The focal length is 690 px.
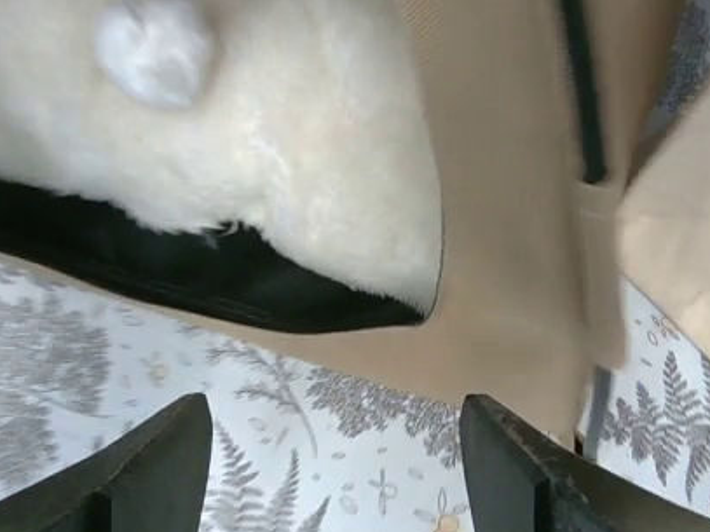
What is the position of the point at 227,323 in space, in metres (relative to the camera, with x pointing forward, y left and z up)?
(0.314, 0.059, -0.027)

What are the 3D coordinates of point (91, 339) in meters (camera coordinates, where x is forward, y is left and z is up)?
(0.356, 0.140, -0.039)

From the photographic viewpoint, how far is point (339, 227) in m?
0.276

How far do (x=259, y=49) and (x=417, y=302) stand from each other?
0.384 feet

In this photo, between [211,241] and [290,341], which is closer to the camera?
[290,341]

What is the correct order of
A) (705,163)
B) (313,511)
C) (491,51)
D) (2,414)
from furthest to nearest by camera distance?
(2,414) → (313,511) → (705,163) → (491,51)

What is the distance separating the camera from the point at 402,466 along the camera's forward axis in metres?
0.322

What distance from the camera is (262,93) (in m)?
0.267

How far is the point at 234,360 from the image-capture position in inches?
13.56

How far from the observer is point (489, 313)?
0.234m

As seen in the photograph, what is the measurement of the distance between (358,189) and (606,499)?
192 millimetres

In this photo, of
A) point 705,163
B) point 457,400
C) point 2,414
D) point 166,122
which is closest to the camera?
point 705,163

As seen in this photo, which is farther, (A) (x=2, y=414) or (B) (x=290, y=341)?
(A) (x=2, y=414)

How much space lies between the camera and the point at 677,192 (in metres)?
0.282

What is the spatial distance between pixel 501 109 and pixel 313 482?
22.2cm

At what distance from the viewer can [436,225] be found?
258mm

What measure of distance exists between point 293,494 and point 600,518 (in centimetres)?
26.5

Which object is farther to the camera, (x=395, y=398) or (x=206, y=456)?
(x=395, y=398)

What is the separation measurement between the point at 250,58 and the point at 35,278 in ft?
0.619

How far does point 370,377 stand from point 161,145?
5.23 inches

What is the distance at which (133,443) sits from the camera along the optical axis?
0.362 feet

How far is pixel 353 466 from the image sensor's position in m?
0.325

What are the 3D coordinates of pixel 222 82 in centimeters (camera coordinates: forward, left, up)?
(26.4, 5.0, 6.9)
